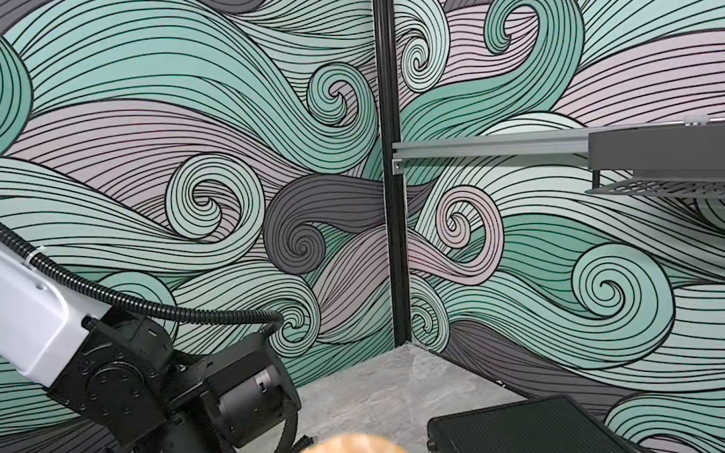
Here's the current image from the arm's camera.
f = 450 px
Looking at this photo, what's the depth of the surface at column 547, row 227 (cm)? No need to be exact. Number only.
=> 72
From the camera, how far is the surface at column 179, row 423 (cm)? No need to be exact. Number only.
=> 33
Quick one: depth of the surface at column 676, row 437 (cm)? No need to be exact. Number only.
=> 60
How far into the scene is the surface at column 32, row 30, counting from the camera (cm)? No need to be exact. Number only.
=> 61
Please tell me the depth of the surface at column 661, row 19 as seen from the camera. (Unit: cm) No need to be exact. Number only.
=> 56
Could you estimate how far the surface at column 326, row 390 is from the camera (cm)? No need to be exact. Number only.
=> 80
Need depth of the surface at column 366, row 44 from the camera. (Unit: cm) No need to be exact. Number only.
=> 93
Distance, the surface at column 547, row 227 to the surface at column 326, row 390 (cm)? No need to be exact. Number only.
=> 46
